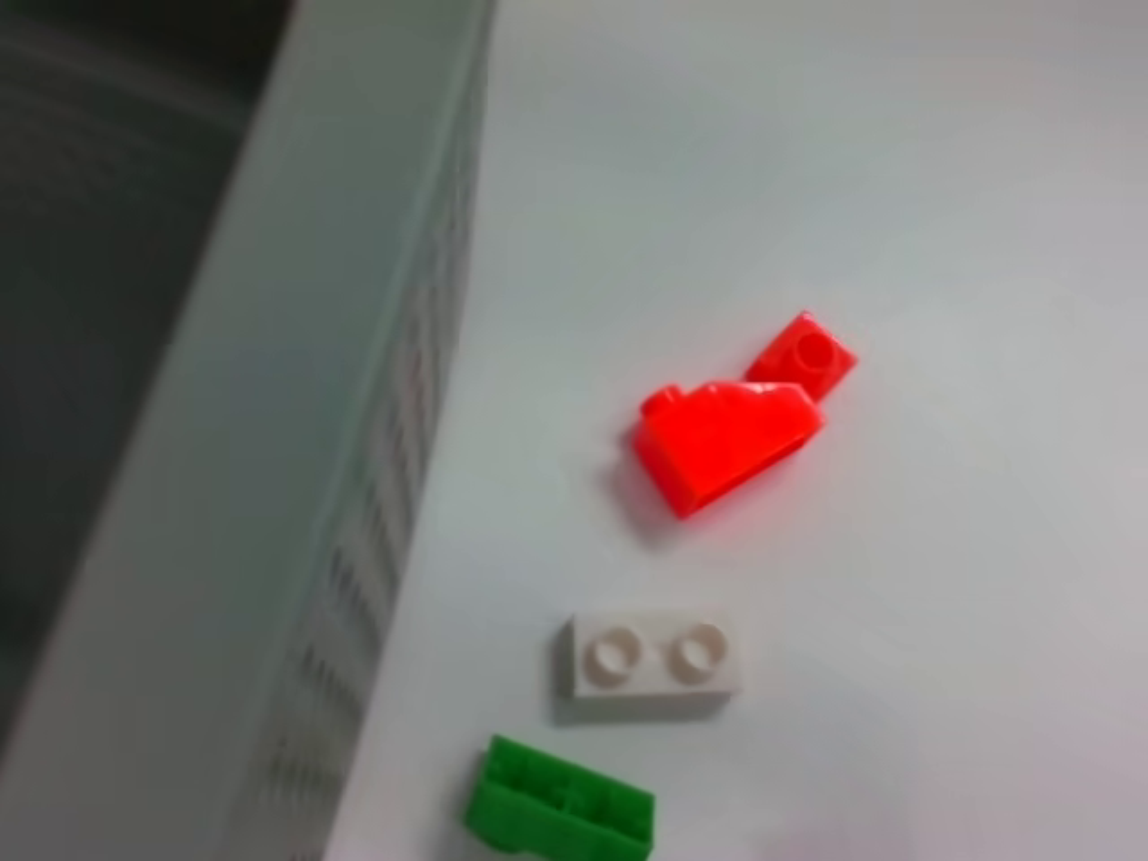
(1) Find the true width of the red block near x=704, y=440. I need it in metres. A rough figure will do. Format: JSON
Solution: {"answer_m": 0.02}
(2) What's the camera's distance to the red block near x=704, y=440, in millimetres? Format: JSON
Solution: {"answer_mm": 212}
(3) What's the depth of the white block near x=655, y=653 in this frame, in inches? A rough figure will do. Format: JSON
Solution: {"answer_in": 8}
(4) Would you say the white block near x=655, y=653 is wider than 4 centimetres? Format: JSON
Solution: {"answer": false}
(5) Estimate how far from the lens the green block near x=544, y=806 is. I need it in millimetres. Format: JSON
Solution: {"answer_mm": 189}
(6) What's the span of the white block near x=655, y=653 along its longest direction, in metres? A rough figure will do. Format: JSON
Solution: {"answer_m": 0.03}
